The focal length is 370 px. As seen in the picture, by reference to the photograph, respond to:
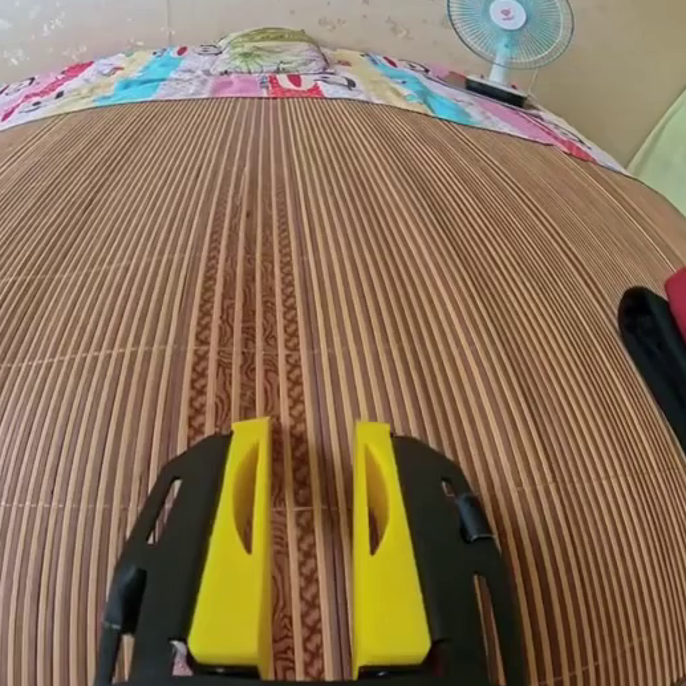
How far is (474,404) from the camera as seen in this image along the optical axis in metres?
0.221

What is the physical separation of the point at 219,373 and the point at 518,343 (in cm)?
21.1

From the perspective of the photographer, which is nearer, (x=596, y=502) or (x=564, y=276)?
(x=596, y=502)

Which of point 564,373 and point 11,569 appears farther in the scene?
point 564,373

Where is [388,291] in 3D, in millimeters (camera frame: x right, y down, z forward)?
(33, -38, 275)

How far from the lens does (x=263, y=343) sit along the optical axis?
22.5 cm

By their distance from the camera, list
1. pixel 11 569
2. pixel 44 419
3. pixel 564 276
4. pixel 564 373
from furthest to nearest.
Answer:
pixel 564 276 → pixel 564 373 → pixel 44 419 → pixel 11 569

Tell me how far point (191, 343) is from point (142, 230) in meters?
0.148

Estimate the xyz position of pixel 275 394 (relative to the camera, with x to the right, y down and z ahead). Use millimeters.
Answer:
(-37, 28, 201)

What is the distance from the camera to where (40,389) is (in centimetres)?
17.6

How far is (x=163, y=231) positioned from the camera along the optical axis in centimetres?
29.0

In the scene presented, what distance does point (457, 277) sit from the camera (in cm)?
30.3

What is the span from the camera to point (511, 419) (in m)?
0.218

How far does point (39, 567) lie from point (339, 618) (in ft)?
0.475

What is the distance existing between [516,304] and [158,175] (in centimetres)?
37.8

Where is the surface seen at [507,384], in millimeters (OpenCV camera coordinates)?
(110, 23, 237)

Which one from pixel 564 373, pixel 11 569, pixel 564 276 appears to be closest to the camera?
pixel 11 569

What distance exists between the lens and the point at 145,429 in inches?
6.78

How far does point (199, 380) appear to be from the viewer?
199 mm

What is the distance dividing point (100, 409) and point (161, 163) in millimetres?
336

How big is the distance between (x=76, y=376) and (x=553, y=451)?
296 millimetres

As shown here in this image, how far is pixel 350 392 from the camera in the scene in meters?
0.209
